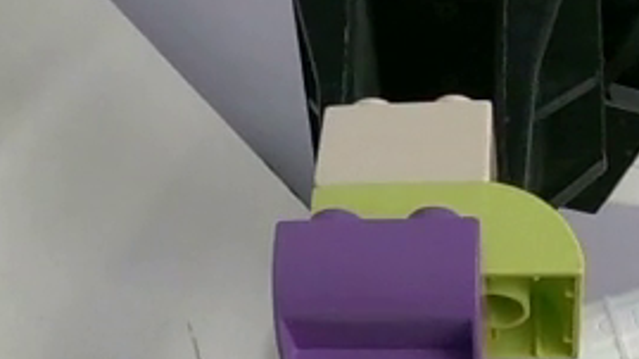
If this photo were flipped left to right, would the purple lego at pixel (376, 295) appear to the left or right of the yellow-green lego at pixel (530, 248)?
Options: right | left

right

Discarding the one that sits lower in the picture, which of the purple lego at pixel (376, 295) or the white lego at pixel (435, 141) is kept?
Options: the purple lego | the white lego

the white lego

If the picture were mirrored top-to-bottom, would the yellow-green lego at pixel (530, 248) then sit nearer the bottom edge than the white lego at pixel (435, 141)?
Options: no | yes

no

If this photo were flipped vertically, which side of the yellow-green lego at pixel (530, 248) would the purple lego at pixel (376, 295) appear on, right or left?
Options: right | left

left

